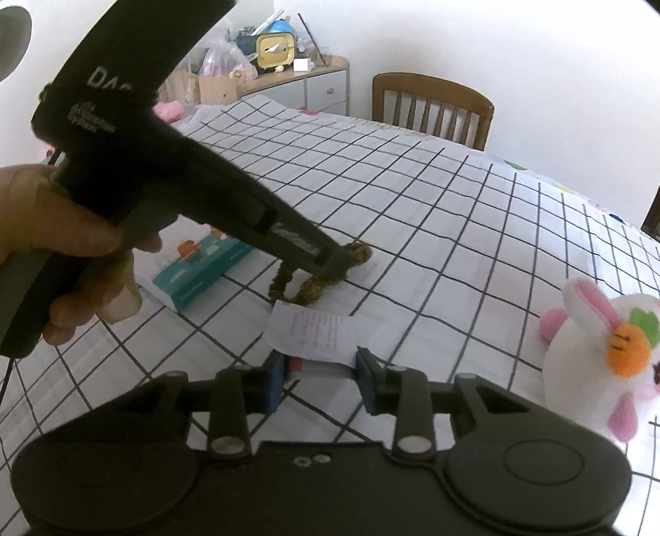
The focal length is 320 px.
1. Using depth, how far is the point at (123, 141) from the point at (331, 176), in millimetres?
289 millimetres.
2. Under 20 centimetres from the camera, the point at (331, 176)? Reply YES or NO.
NO.
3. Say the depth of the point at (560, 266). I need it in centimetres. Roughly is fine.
25 centimetres.
